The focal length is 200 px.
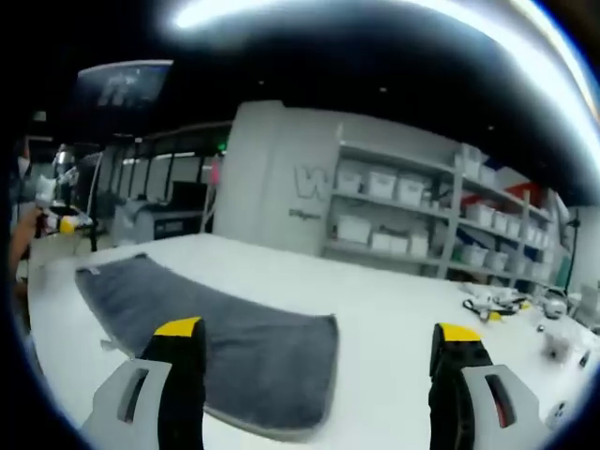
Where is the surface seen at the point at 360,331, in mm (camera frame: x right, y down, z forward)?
(118, 237, 428)

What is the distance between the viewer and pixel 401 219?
2.742 metres

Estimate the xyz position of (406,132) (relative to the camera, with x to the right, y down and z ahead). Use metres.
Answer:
(1.538, -1.621, 2.664)

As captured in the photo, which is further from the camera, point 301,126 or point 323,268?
point 301,126

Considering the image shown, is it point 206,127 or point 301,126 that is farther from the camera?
point 206,127

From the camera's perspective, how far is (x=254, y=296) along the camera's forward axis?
52.3cm

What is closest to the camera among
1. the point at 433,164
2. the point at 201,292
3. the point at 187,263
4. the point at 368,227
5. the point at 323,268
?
the point at 201,292

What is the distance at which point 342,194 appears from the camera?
2205 millimetres

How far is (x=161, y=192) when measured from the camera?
11.459ft

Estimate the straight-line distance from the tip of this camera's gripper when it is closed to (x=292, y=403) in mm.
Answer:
200

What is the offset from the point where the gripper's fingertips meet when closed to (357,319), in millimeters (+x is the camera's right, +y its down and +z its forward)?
(113, 176, 360)

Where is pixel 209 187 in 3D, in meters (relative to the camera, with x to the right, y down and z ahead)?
(-1.550, -0.684, 2.702)

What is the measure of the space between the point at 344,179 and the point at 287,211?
37.68 inches

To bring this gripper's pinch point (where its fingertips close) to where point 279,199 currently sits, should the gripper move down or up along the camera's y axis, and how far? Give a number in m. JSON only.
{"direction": "up", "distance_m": 0.544}

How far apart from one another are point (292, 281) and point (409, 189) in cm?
199.5

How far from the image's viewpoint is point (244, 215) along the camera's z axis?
9.366 feet

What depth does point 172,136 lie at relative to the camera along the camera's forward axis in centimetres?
332.2

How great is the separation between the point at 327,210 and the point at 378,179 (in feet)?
2.327

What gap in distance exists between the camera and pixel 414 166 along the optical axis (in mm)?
2183

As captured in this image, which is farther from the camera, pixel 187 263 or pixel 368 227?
pixel 368 227

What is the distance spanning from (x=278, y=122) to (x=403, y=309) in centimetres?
299.1

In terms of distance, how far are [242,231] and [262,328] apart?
270.1cm

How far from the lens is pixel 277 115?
264.5cm

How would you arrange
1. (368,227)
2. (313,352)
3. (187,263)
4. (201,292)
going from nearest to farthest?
(313,352) < (201,292) < (187,263) < (368,227)

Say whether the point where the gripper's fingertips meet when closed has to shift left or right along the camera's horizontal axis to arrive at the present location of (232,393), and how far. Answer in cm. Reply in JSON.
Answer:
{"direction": "left", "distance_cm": 12.1}

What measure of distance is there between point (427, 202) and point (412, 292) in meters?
1.897

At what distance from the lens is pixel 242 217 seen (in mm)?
2860
